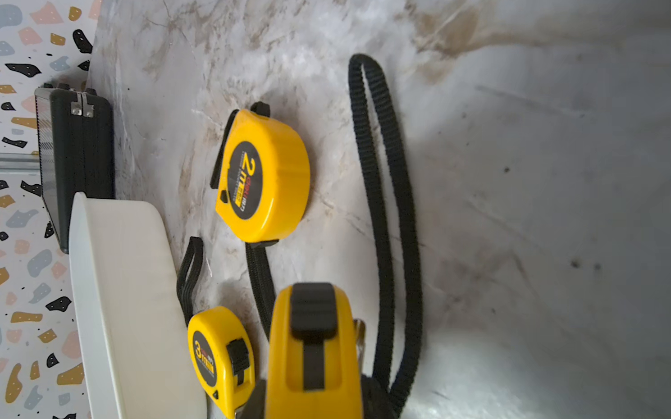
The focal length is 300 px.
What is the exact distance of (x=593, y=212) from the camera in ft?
0.271

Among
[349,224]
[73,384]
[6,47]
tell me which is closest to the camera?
[349,224]

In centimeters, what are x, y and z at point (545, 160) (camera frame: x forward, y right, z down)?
(8.8, 5.8, -1.2)

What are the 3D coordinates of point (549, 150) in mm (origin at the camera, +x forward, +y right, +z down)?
(88, 58, -15)

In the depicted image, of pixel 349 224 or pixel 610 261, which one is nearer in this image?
pixel 610 261

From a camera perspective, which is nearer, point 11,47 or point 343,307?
point 343,307

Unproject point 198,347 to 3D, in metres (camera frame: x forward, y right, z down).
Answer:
(0.193, -0.092, 0.085)

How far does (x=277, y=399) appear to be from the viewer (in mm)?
62

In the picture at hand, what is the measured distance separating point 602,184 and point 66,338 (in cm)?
91.2

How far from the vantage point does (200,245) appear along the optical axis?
0.237 meters

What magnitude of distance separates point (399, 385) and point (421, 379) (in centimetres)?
1.0

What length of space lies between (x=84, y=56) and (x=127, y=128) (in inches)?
11.37

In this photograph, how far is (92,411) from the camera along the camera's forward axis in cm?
29.5

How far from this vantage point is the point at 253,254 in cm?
18.0

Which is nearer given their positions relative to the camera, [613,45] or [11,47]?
[613,45]

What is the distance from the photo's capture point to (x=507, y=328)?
9.7cm

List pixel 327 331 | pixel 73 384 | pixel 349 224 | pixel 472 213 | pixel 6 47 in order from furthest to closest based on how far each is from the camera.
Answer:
pixel 73 384 > pixel 6 47 > pixel 349 224 > pixel 472 213 > pixel 327 331

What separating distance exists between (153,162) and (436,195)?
0.993ft

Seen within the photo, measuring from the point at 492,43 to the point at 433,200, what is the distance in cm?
4.7

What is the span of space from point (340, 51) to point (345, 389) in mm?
122

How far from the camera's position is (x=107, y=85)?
417mm

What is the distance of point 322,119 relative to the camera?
0.143m

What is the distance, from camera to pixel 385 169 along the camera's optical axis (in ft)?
0.398
